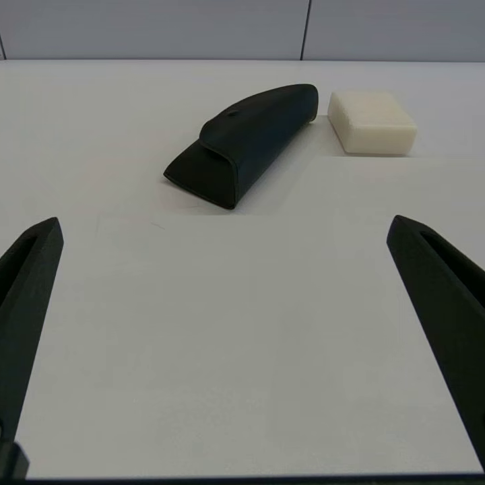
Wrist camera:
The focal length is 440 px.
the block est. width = 7.8 centimeters
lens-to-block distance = 38.2 centimeters
